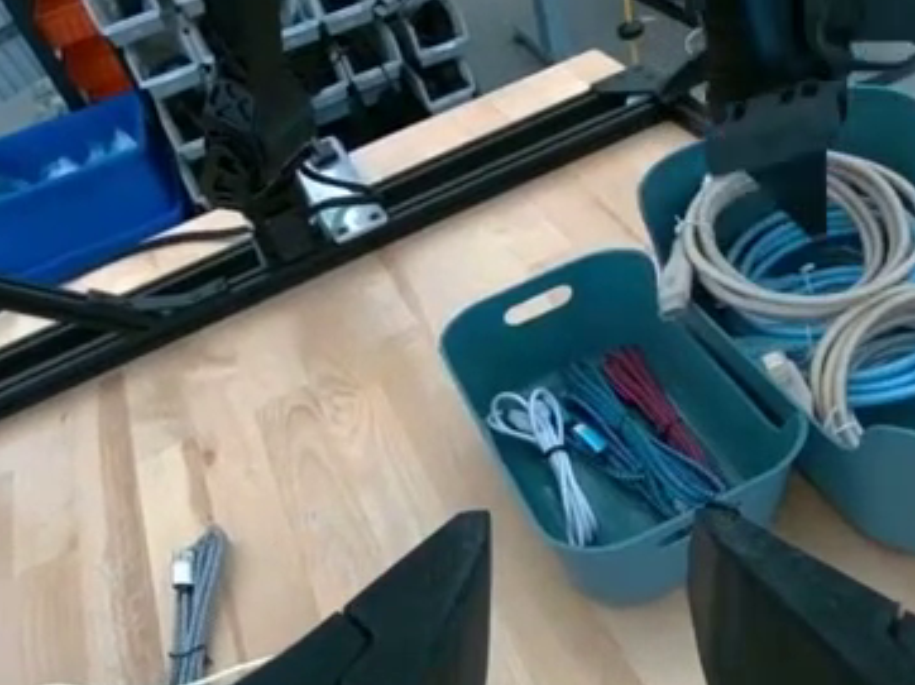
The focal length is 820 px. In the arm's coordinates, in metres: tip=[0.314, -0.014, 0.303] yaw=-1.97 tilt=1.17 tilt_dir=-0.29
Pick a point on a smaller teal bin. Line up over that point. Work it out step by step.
Smaller teal bin: at (635, 567)
Going straight down, the gripper lands: below the picture
Gap right in the picture ~ -0.012 m
Gap up in the picture ~ 0.165 m
Picture right, in the arm's axes = (cos(yaw), sin(yaw)) = (cos(-1.97), sin(-1.97)) = (-0.389, -0.921)
Picture up, in the arm's axes = (-sin(yaw), cos(yaw)) = (0.921, -0.389)
Move = gap right * picture right + gap up * picture up = -0.012 * (-0.389, -0.921) + 0.165 * (0.921, -0.389) = (0.157, -0.053) m
Goal = tip + move = (0.314, -0.014) + (0.157, -0.053) = (0.471, -0.067) m
Distance to move = sqrt(0.157**2 + (-0.053)**2) = 0.166 m
Already lined up (within 0.02 m)? 0.166 >= 0.02, so no
